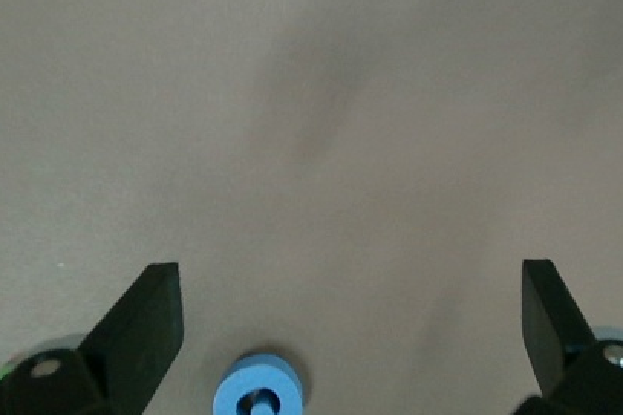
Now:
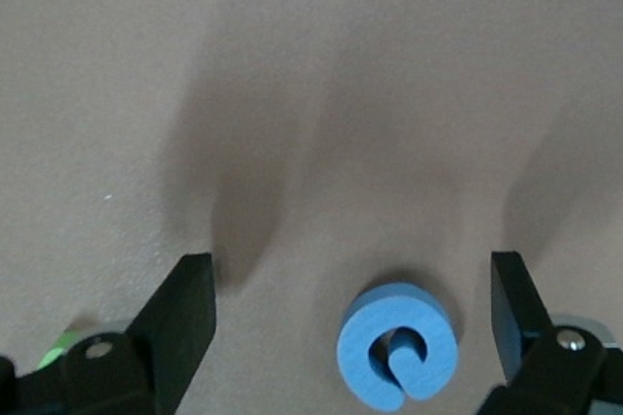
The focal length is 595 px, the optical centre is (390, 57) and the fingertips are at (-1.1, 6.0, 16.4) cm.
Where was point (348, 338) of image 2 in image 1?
[223, 392]
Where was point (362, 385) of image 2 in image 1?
out of view
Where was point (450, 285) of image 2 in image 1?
[306, 360]
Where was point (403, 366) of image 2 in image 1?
out of view
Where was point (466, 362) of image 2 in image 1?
out of view
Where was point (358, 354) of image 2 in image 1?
[229, 405]
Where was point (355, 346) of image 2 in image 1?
[228, 399]
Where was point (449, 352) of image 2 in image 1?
[296, 411]
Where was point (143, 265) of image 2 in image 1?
[78, 317]
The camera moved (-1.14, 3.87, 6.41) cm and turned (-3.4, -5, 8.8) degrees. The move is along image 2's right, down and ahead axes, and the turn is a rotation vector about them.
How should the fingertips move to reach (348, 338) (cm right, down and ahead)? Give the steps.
Match in image 1: (223, 392)
Lens distortion: small, but the parallax is too slight for a reliable depth
Estimated depth ≈ 15.3 cm
Right of the camera = (x - centre x) * depth / focal length = (348 - 390) * 15.3 / 595 = -1.1 cm
Down from the camera = (y - centre y) * depth / focal length = (338 - 57) * 15.3 / 595 = 7.2 cm
From the fingertips = (right, down, depth) - fingertips = (-1.1, 7.2, 15.3) - (-1.1, 6.0, 16.4) = (0.0, 1.2, -1.1) cm
Between the fingers? maybe
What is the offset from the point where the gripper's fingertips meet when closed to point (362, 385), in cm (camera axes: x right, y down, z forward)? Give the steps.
Match in image 1: out of view, so can't triangulate
Estimated depth ≈ 15.5 cm
Right of the camera = (x - centre x) * depth / focal length = (362 - 390) * 15.5 / 595 = -0.7 cm
Down from the camera = (y - centre y) * depth / focal length = (385 - 57) * 15.5 / 595 = 8.5 cm
From the fingertips = (right, down, depth) - fingertips = (-0.7, 8.5, 15.5) - (-1.1, 6.0, 16.4) = (0.4, 2.5, -0.9) cm
Between the fingers? no
